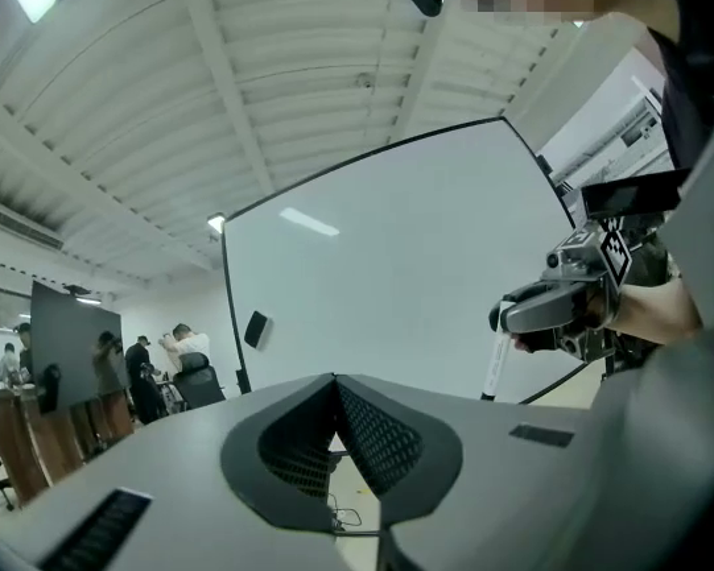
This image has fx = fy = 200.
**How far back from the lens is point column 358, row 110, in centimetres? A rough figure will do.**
149

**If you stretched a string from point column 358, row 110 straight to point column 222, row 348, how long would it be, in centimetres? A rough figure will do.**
425

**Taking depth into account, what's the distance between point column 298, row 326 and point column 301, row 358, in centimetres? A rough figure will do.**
10

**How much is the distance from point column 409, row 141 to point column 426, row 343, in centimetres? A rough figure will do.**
65

